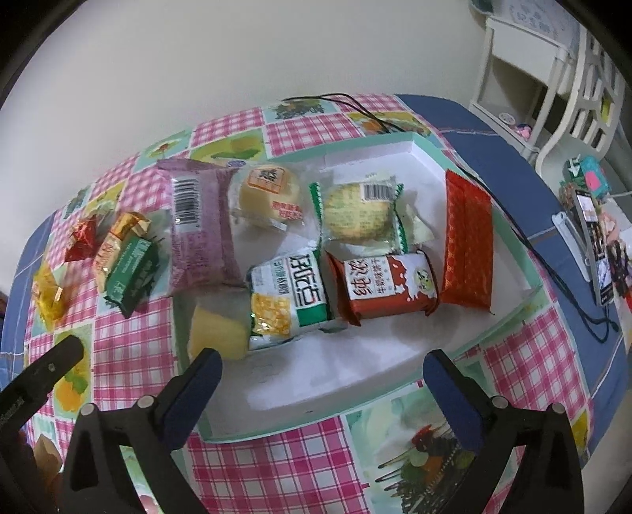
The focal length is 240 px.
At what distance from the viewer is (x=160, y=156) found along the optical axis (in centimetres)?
31.0

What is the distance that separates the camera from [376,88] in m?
0.378

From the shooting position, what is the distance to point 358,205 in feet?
0.587

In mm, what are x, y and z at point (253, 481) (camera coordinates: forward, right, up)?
(125, -48, -146)

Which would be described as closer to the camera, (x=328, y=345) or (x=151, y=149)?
(x=328, y=345)

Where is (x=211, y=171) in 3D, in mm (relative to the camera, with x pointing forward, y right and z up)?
(153, -80, 79)

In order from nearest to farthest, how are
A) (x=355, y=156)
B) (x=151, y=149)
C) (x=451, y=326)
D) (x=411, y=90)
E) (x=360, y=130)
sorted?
(x=451, y=326)
(x=355, y=156)
(x=360, y=130)
(x=151, y=149)
(x=411, y=90)

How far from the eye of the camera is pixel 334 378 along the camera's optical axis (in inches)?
6.33

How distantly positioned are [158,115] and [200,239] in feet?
1.264

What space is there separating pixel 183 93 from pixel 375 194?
407mm

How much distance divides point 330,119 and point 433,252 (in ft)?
0.858

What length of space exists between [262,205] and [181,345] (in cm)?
12.4

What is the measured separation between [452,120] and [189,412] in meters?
0.529

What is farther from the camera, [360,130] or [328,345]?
[360,130]

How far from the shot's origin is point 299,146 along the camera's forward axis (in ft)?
0.920

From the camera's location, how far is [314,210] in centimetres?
20.7

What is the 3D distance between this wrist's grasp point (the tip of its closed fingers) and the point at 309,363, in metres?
0.045

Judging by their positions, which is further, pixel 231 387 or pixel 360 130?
pixel 360 130

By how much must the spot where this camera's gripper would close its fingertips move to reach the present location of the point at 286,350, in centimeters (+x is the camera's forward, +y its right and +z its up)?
(4.2, -2.5, -1.6)

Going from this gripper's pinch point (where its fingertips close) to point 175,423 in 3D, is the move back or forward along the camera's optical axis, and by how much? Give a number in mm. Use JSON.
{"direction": "back", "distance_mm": 68}

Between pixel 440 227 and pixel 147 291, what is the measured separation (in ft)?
0.987

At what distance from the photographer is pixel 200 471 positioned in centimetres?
12.6

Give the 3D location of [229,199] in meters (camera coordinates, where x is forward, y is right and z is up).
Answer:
(0.180, -0.073, 0.064)

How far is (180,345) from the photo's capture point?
0.148 m

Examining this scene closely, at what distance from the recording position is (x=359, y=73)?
346 millimetres

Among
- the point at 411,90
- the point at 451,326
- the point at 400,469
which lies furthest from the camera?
the point at 411,90

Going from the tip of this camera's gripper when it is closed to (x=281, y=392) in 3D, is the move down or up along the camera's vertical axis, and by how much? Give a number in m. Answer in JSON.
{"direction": "down", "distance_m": 0.044}
